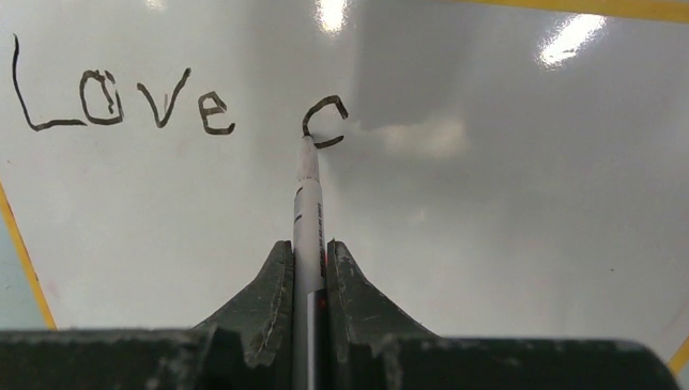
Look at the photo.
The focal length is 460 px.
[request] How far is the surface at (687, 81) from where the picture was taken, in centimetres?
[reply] 16.1 centimetres
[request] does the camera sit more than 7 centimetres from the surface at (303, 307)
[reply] yes
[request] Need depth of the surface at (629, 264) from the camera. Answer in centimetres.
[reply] 20.3 centimetres
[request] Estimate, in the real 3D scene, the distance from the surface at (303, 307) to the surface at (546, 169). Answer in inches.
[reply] 4.9 inches
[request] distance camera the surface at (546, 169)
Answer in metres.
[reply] 0.185 metres
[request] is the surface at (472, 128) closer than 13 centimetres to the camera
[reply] no
